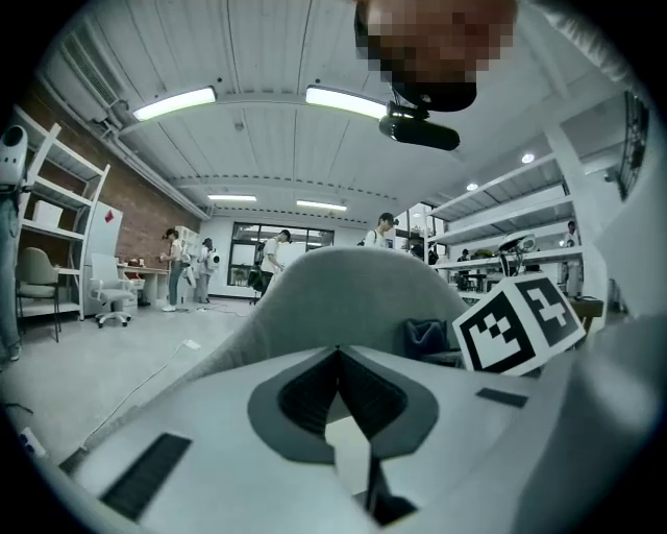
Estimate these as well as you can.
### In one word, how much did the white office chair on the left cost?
Unknown

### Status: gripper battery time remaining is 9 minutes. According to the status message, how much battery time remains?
9 minutes

### Measure how far the point at 367,144 and the spot at 425,337 are from each other. Answer in a sentence.
The real-world distance between the point at 367,144 and the spot at 425,337 is approximately 9.3 feet.

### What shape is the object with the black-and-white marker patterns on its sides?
A cube.

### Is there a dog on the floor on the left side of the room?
No, there is no dog on the floor there.

### What distance is the spot at 425,337 from the camera at? Answer in a sentence.
The z-distance from the camera to the spot at 425,337 is 0.6 feet.

